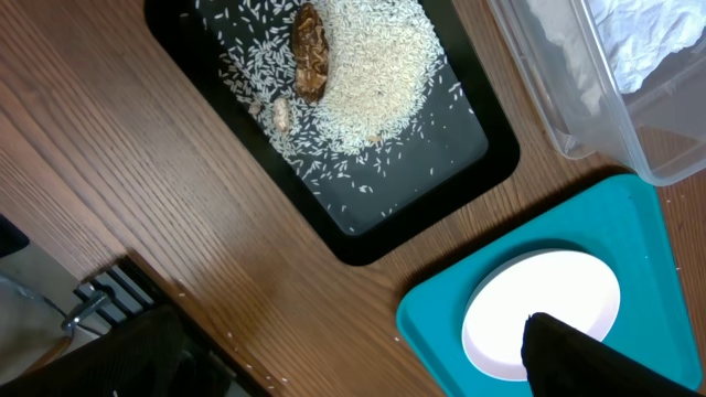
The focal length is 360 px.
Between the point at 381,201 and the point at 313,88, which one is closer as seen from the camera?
the point at 313,88

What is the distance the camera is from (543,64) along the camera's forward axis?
0.978ft

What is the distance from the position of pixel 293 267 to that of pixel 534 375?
299 mm

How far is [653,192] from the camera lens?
36.2cm

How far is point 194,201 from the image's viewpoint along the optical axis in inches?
12.93

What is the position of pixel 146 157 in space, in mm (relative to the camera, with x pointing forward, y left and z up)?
(308, 180, 37)

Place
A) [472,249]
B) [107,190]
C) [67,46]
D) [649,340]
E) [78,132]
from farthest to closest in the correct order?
[649,340], [472,249], [107,190], [78,132], [67,46]

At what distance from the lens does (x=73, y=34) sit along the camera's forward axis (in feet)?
0.88

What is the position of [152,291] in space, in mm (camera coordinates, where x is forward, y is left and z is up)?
(351, 199, -91)

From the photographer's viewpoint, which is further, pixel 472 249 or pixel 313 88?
pixel 472 249

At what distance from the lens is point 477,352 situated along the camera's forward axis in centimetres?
42.9

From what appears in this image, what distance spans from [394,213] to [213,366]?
25.0cm

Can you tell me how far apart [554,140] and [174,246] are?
1.232ft

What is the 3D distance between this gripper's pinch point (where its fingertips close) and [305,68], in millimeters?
227

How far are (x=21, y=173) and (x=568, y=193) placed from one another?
511 mm

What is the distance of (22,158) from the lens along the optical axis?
297 mm

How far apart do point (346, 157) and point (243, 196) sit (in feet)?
0.34

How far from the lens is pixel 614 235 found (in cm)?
39.5

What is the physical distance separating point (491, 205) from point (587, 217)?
0.367 feet

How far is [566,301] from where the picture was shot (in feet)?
1.36

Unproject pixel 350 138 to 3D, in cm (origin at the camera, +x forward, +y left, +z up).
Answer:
(31.9, 0.4, 5.4)

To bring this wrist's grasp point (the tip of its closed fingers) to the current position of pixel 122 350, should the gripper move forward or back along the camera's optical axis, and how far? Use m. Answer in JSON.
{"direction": "back", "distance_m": 0.024}

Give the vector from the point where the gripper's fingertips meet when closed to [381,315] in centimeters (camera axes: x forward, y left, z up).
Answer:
(31.0, -3.1, -9.8)

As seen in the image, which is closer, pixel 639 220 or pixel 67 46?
pixel 67 46

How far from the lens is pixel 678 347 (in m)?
0.48

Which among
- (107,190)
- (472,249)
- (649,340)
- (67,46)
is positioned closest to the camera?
(67,46)

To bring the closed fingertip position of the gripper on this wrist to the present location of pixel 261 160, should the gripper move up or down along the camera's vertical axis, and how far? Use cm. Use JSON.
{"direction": "up", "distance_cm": 6.8}
